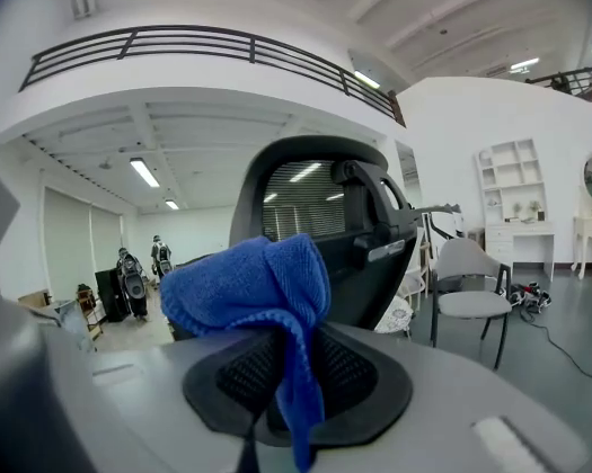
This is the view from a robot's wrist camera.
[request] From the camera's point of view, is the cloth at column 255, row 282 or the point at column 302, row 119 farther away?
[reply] point at column 302, row 119
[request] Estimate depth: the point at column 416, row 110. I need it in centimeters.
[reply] 239
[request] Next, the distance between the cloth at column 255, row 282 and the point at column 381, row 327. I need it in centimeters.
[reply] 89
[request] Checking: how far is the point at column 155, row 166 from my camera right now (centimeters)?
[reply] 257
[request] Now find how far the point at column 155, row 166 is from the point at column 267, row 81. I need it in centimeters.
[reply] 263
